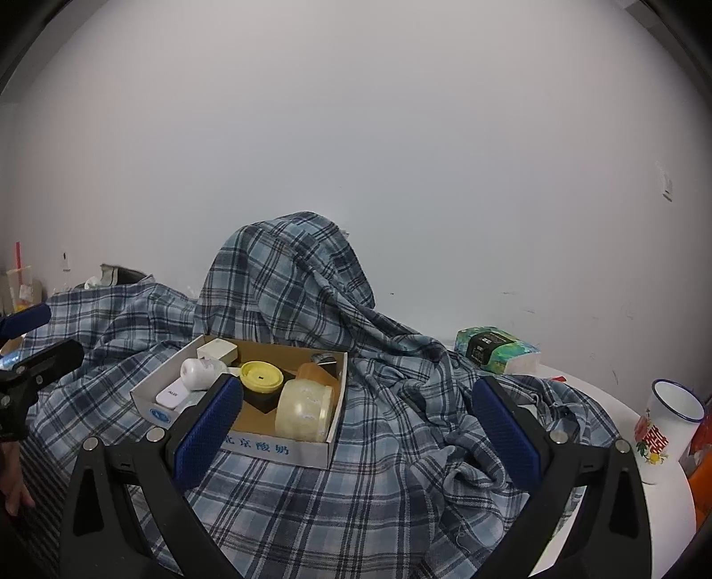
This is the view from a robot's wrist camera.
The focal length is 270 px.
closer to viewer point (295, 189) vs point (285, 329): point (285, 329)
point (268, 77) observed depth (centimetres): 42
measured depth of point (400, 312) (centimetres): 53
